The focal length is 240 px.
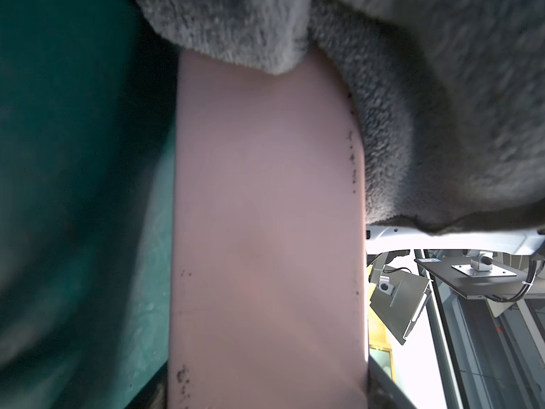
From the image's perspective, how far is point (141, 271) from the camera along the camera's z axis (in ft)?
0.340

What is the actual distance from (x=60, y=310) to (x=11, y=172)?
1.62 inches

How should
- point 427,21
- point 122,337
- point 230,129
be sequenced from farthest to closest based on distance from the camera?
point 122,337 → point 230,129 → point 427,21

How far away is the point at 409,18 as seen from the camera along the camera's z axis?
0.050 m

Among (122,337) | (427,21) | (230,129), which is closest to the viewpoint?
(427,21)

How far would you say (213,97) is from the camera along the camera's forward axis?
70mm

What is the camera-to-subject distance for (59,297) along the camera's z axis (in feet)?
0.234

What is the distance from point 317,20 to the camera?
5.8cm

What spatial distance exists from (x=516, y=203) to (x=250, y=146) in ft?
0.237

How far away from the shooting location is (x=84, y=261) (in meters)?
0.078

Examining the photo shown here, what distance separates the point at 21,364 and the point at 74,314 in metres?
0.015

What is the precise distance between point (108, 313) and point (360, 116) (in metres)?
0.111

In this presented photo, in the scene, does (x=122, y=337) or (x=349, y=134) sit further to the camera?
(x=122, y=337)

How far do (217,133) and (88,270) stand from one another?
0.062m

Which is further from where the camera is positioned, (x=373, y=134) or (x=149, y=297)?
(x=149, y=297)

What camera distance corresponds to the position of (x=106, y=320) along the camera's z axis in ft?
0.292

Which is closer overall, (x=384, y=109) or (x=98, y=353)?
(x=384, y=109)

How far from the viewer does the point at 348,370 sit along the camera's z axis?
0.074 m

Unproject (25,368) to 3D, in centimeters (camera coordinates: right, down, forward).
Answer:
(-6.9, 4.3, 6.5)

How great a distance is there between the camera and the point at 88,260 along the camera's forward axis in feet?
0.260

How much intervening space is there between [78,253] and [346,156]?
9.0 cm

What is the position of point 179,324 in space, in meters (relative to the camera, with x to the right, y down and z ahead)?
(-0.028, 0.034, 0.071)

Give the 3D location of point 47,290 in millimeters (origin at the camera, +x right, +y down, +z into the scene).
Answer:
(-66, 23, 68)
